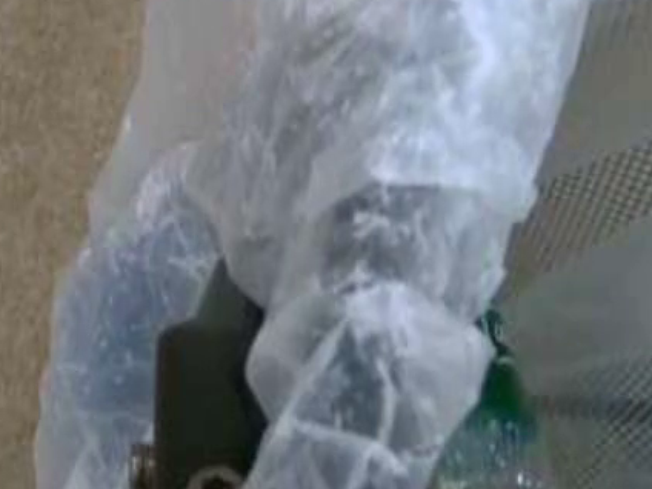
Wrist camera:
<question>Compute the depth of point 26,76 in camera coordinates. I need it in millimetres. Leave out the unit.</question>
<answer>360</answer>
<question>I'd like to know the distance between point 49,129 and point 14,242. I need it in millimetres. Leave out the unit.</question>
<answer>47</answer>
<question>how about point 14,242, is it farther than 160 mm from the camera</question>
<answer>yes</answer>
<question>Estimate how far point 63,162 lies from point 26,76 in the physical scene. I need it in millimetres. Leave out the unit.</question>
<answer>38</answer>
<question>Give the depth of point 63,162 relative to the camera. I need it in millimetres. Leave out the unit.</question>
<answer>360</answer>
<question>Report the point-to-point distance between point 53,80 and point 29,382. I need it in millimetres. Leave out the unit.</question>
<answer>115</answer>
